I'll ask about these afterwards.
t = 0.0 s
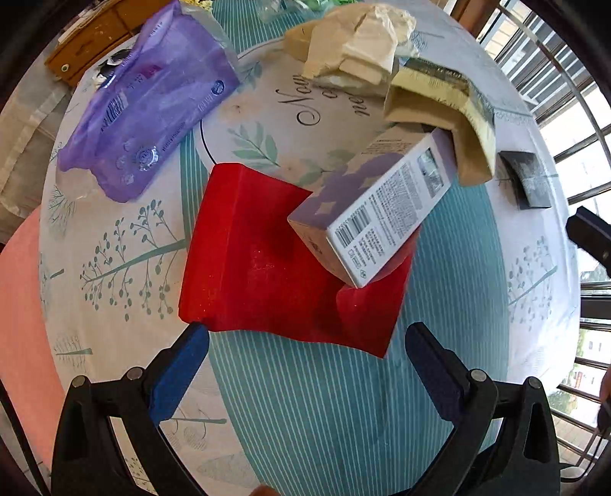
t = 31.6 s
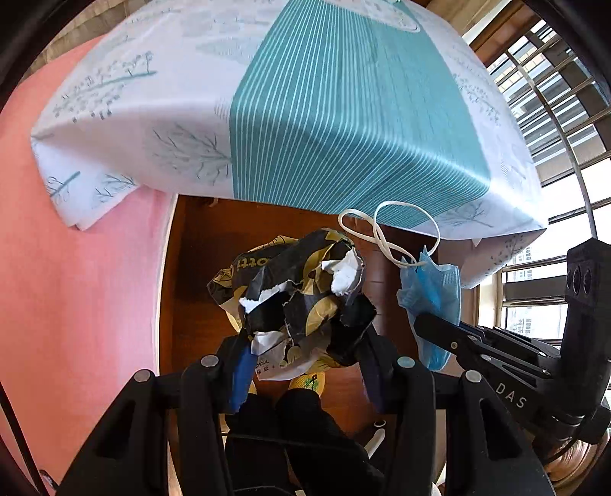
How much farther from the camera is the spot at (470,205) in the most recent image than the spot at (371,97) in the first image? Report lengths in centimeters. 5.6 cm
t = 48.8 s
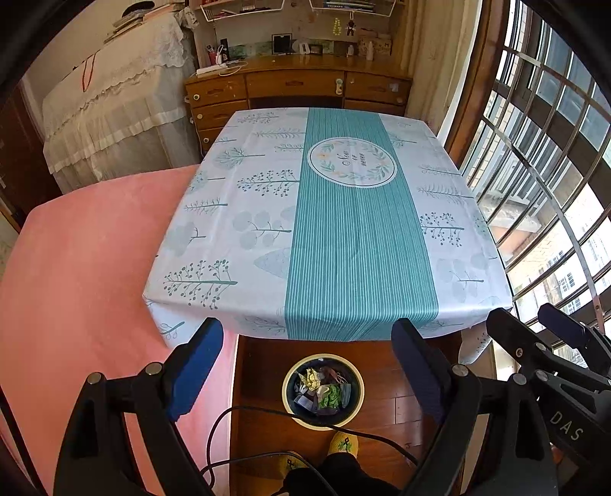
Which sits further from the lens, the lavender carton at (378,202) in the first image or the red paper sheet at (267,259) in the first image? The red paper sheet
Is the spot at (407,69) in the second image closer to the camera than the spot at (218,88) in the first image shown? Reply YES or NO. NO
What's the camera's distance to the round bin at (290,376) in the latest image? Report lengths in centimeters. Approx. 62.7 cm
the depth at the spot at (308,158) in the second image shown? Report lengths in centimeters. Approx. 17.3 cm
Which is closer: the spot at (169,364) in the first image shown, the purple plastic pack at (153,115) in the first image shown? The spot at (169,364) in the first image shown
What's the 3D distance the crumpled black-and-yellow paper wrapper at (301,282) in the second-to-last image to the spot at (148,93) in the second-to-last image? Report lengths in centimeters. Approx. 16.8 cm
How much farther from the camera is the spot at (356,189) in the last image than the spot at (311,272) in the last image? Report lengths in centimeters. Approx. 9.3 cm
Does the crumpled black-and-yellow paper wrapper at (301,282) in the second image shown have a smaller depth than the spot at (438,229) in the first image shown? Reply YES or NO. YES
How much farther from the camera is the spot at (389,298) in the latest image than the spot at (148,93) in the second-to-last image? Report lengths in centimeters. 20.9 cm
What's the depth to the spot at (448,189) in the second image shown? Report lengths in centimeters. Approx. 18.2 cm
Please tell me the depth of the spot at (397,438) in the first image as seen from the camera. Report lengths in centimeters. Approx. 12.5 cm
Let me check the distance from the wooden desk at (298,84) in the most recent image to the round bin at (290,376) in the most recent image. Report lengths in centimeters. Approx. 122.7 cm
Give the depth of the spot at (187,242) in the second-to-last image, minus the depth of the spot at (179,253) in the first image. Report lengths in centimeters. 56.1 cm
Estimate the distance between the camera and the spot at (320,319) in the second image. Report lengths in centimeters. Approx. 8.1 cm
